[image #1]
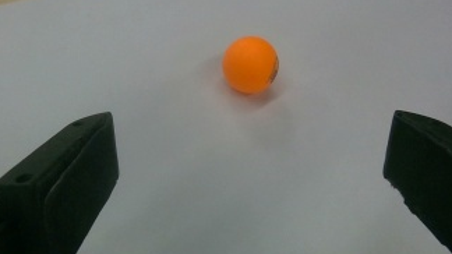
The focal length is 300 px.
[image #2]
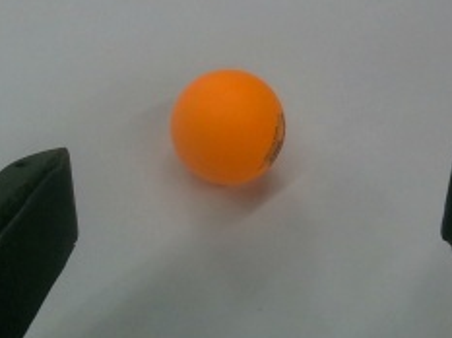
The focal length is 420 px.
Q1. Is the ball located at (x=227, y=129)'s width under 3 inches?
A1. Yes

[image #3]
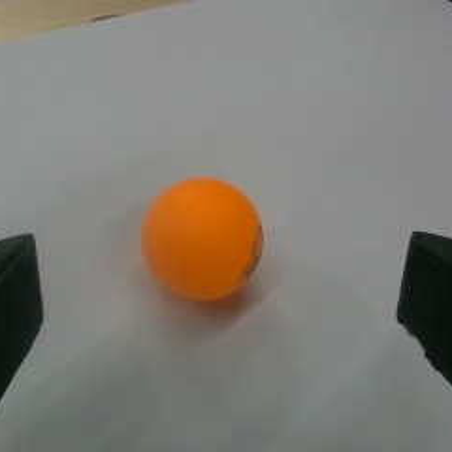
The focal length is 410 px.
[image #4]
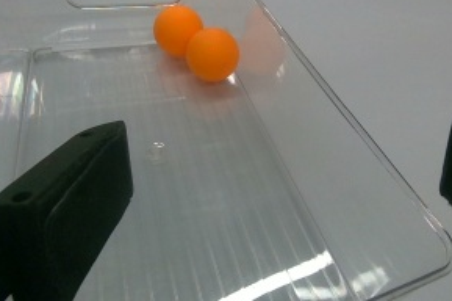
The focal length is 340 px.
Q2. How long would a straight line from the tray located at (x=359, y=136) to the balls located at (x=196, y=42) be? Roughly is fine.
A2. 6 inches

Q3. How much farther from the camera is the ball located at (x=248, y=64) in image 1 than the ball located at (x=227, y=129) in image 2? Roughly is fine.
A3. 3 inches

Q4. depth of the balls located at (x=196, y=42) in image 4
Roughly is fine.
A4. 10 inches

